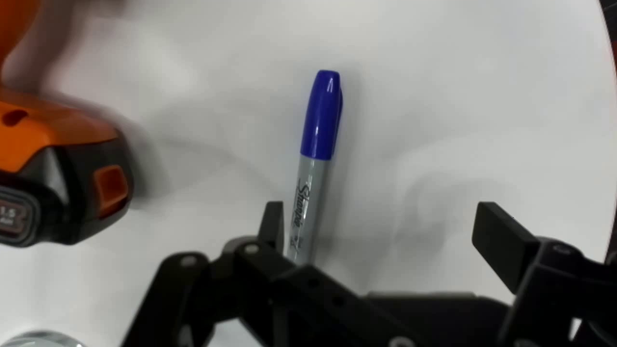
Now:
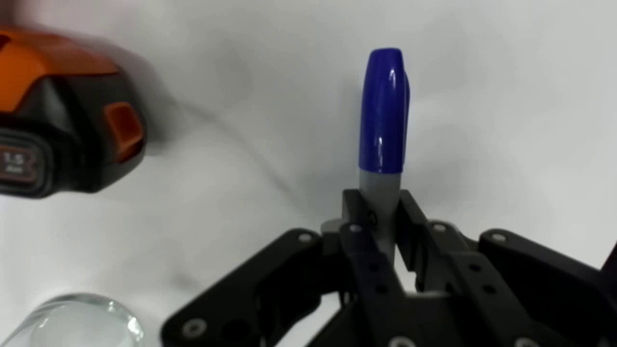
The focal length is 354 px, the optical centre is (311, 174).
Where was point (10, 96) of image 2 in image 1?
[16, 160]
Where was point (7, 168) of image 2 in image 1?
[1, 220]
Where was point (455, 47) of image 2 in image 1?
[415, 142]
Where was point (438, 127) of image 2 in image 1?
[398, 210]
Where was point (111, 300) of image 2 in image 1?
[76, 342]
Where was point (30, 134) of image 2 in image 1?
[26, 193]
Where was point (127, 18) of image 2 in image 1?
[133, 93]
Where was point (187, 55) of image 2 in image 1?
[179, 127]
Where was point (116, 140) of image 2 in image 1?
[100, 200]
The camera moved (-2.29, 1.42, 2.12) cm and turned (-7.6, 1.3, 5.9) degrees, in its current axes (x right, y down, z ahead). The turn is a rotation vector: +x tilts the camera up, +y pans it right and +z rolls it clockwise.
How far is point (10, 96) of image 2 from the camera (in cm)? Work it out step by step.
Same point in image 1: (16, 160)
Lens distortion: small
Without the rotation = (16, 160) rotated by (7.6, -1.3, -5.9) degrees = (-3, 144)
Disparity in y = 144 − 96 = 48 px
Pixels from centre = 144 − 174 = -30 px
Depth = (focal length × move down − pixels from centre × move ahead) / disparity = (354 × 1.42 − (-30) × 2.12) / 48 = (502.68 − (-63.6)) / 48 = 566.28 / 48 = 11.8 cm
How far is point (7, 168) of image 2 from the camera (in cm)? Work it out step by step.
Same point in image 1: (1, 220)
Lens distortion: small
Without the rotation = (1, 220) rotated by (7.6, -1.3, -5.9) degrees = (-5, 205)
Disparity in y = 205 − 168 = 37 px
Pixels from centre = 205 − 174 = 31 px
Depth = (focal length × move down − pixels from centre × move ahead) / disparity = (354 × 1.42 − 31 × 2.12) / 37 = (502.68 − 65.72) / 37 = 436.96 / 37 = 11.8 cm
